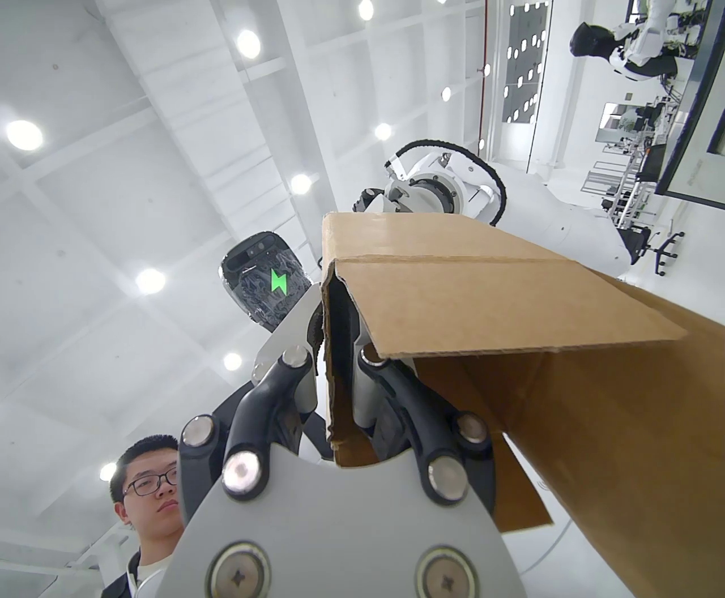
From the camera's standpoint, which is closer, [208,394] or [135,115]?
[135,115]

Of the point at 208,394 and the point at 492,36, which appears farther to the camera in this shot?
the point at 492,36

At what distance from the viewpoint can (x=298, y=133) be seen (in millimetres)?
3109

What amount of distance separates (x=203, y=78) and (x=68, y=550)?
615.9cm

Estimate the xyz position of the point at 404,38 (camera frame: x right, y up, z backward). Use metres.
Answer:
(0.802, 3.541, -3.559)

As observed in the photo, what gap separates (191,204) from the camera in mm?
2877

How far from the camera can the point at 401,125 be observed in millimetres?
4104

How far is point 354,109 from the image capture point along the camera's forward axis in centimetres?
348.0

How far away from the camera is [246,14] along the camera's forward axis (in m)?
2.371

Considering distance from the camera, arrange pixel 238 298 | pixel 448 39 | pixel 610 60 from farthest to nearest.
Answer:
1. pixel 448 39
2. pixel 610 60
3. pixel 238 298

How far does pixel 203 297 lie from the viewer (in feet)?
10.811

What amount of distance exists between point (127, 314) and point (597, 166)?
8424mm

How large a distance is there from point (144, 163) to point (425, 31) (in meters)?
4.236

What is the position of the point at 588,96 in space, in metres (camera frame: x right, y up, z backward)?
(4.762, 3.874, -4.796)

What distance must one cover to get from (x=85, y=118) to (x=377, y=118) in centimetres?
324.0

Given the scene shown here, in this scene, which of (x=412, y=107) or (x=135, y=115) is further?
(x=412, y=107)

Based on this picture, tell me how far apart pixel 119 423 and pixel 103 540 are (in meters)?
2.129

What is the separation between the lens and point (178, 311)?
3.199 meters

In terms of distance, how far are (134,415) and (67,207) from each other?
2.564 meters

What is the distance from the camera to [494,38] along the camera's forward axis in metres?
4.625

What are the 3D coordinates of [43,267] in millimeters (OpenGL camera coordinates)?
(-2765, 239, -2342)

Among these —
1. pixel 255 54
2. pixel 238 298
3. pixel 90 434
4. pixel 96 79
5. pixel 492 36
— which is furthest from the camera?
pixel 492 36

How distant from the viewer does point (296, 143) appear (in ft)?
10.440
